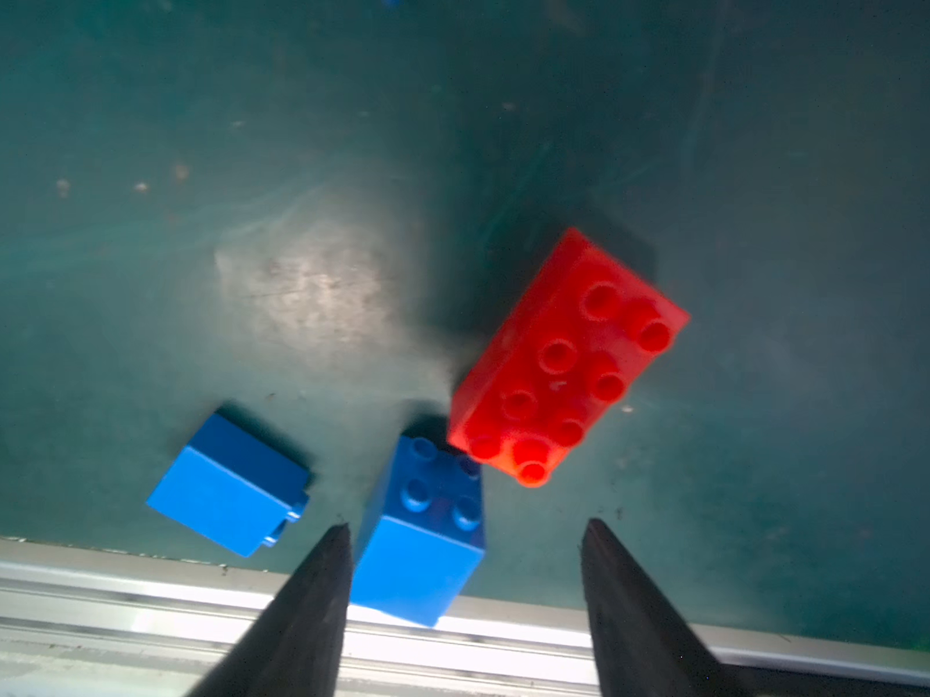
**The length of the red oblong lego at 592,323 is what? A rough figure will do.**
around 63 mm

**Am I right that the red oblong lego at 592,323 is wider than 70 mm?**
No.

